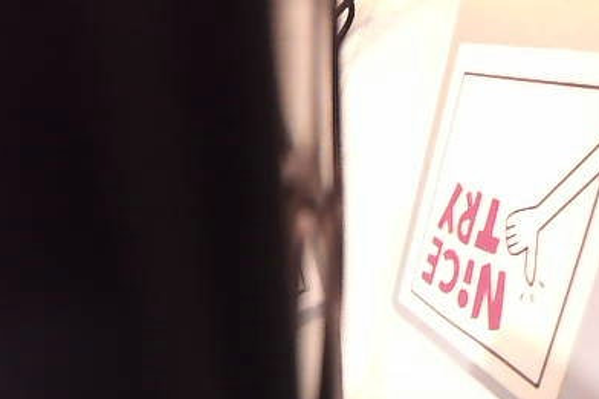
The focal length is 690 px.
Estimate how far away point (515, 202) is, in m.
0.197
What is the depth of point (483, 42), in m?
0.218
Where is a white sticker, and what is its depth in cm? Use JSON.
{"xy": [540, 127], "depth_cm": 18.9}
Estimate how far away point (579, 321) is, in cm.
17.0
